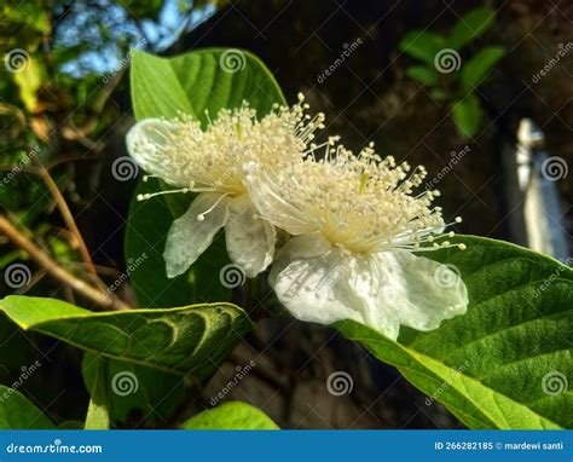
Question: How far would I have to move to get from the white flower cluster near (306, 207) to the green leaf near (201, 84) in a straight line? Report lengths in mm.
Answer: approx 48 millimetres

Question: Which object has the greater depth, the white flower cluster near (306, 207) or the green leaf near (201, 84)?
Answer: The green leaf lies farther out.

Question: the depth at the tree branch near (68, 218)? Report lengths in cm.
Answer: I'd estimate 26.3 centimetres.

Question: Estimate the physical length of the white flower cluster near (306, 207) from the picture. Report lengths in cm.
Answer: Roughly 6.5 centimetres at its longest.

